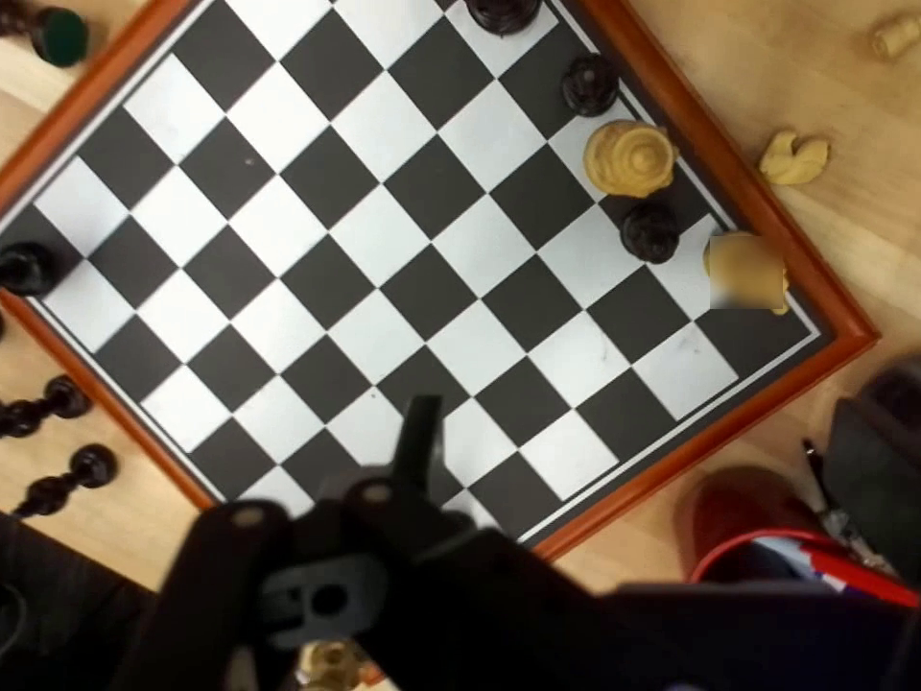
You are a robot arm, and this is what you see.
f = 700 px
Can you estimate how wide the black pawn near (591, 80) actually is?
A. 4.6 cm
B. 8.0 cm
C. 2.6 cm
C.
